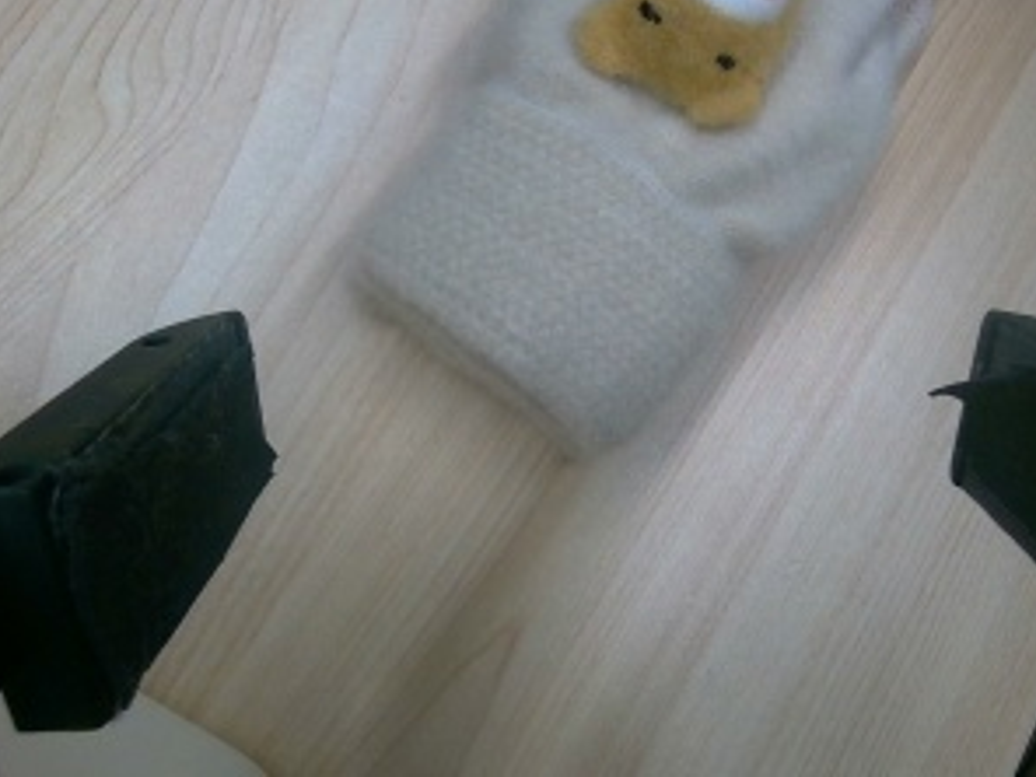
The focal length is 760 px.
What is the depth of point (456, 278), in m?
0.152
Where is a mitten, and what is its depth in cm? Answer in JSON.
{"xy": [603, 271], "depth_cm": 15.3}
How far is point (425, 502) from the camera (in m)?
0.180
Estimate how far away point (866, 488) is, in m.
0.193
